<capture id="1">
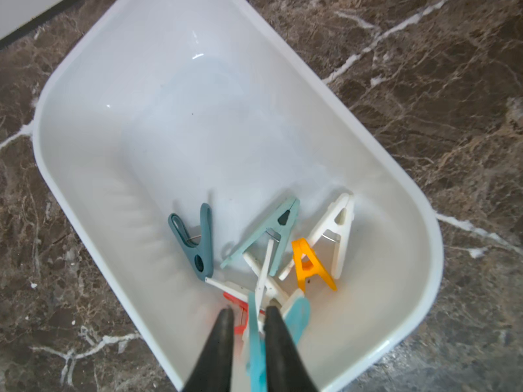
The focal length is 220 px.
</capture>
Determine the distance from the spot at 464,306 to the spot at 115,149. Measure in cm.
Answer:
30.1
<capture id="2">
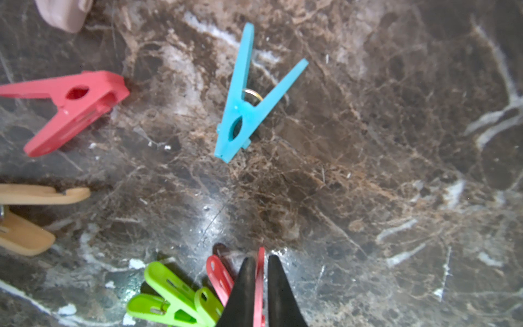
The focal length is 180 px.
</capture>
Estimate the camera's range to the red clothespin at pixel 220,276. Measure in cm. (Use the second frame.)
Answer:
10.2
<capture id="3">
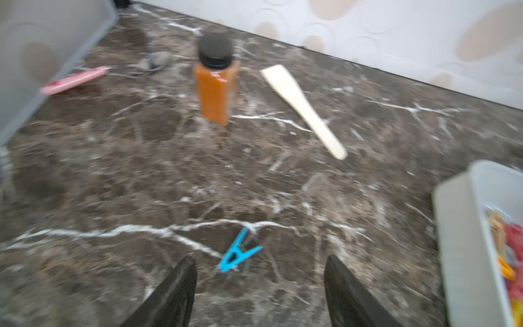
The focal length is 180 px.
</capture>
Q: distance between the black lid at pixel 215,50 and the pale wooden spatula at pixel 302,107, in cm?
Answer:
18.0
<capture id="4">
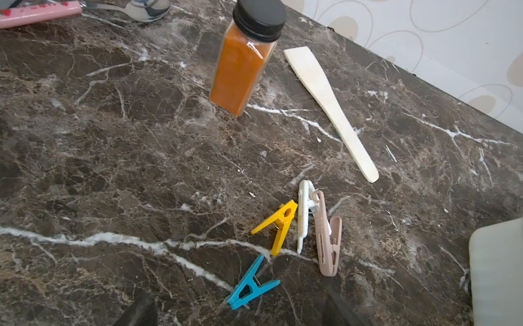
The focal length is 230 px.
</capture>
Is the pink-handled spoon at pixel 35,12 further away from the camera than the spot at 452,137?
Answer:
no
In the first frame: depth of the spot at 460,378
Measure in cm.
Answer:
16.8
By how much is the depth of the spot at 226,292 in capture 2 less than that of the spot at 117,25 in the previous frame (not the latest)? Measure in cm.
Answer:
24.2
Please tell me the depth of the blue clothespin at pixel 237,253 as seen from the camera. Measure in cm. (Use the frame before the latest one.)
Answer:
20.6
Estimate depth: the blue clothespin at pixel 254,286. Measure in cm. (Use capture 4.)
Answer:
19.5
